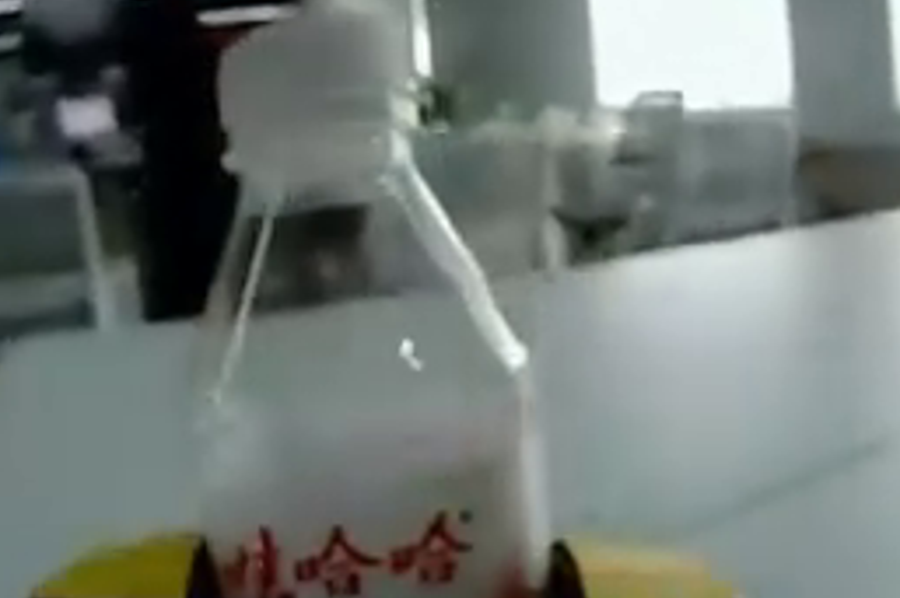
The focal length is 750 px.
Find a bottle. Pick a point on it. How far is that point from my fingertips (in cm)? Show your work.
Where the fingertips would meet: at (361, 513), depth ≈ 12.4 cm
Bottle: at (365, 393), depth ≈ 9.1 cm
Ahead = object depth - fingertip depth = 9.1 - 12.4 = -3.3 cm
Right of the fingertips ≈ 0.1 cm
Down from the fingertips ≈ -3.0 cm
Total distance = √(ahead² + right² + down²) = √((-3.3)² + 0.1² + (-3.0)²) = 4.5 cm
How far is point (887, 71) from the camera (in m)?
2.298
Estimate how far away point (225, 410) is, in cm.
9.2
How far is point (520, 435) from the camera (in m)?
0.092
